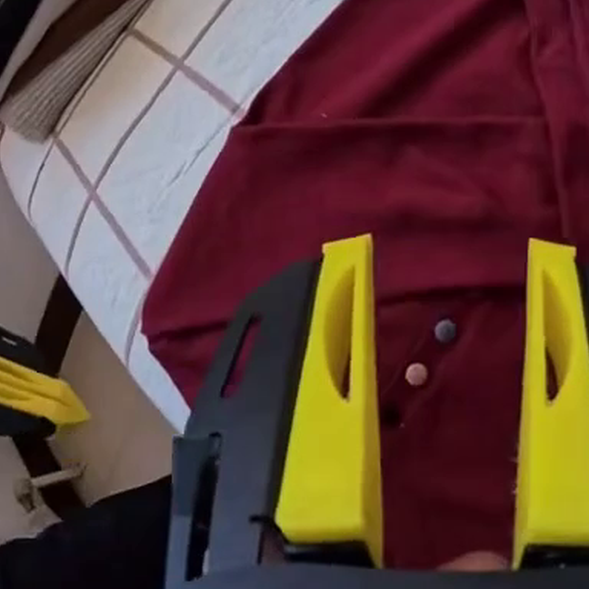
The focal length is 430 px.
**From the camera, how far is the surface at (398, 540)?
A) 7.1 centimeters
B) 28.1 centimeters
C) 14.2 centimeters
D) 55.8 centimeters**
B

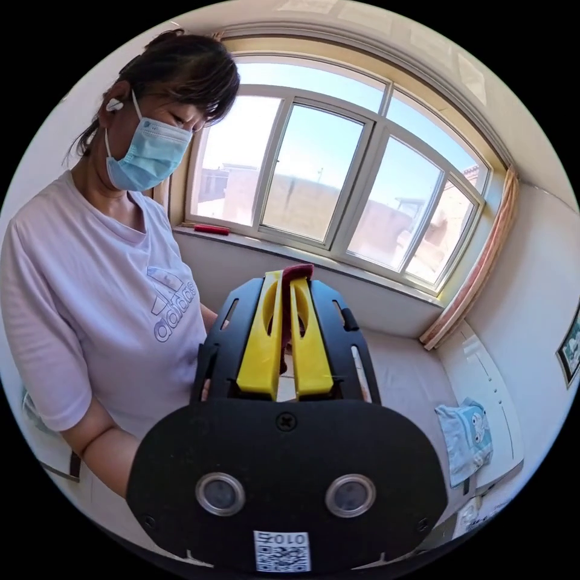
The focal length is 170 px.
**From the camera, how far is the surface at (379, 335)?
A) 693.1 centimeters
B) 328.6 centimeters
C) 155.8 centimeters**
C

